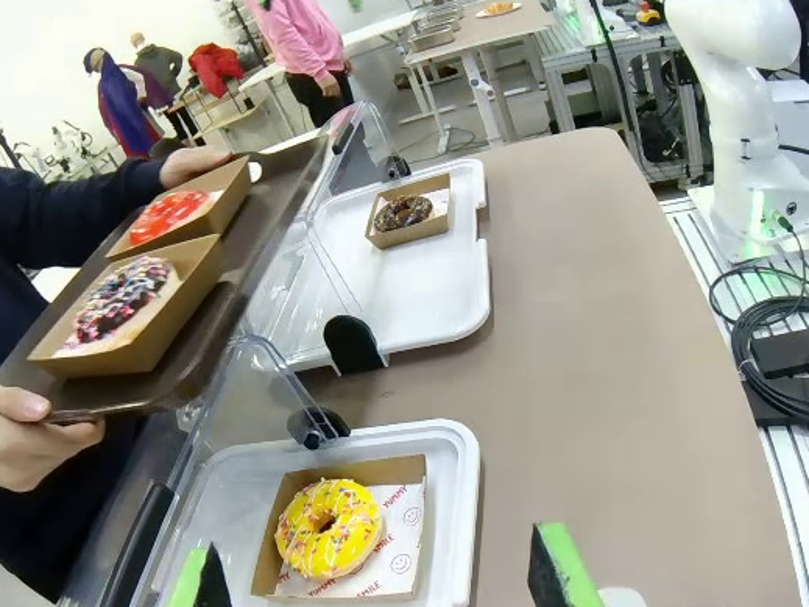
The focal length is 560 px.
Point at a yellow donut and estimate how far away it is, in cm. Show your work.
Location: (326, 537)
Edges: (296, 570), (362, 488)
Size in the image = sqrt((362 - 296)^2 + (570 - 488)^2) = 105 px
True size: about 9.0 cm
Depth = focal length * true size / size in the image = 560 * 9.0 / 105 = 48.0 cm
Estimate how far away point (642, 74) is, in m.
2.073
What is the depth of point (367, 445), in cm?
52.3
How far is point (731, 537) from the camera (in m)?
0.345
